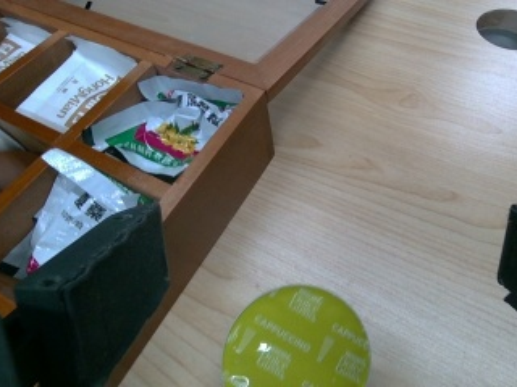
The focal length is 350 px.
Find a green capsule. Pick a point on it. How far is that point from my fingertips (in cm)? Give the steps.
Where the fingertips would meet: at (330, 213), depth ≈ 11.2 cm
Green capsule: at (296, 339), depth ≈ 12.7 cm
Forward = object depth - fingertip depth = 12.7 - 11.2 = 1.5 cm
Right of the fingertips ≈ -1.1 cm
Down from the fingertips ≈ 4.6 cm
Straight-line distance = sqrt(forward^2 + right^2 + down^2) = sqrt(1.5^2 + (-1.1)^2 + 4.6^2) = 5.0 cm
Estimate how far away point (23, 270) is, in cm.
15.1
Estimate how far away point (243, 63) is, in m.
0.18
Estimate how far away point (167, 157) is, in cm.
16.0
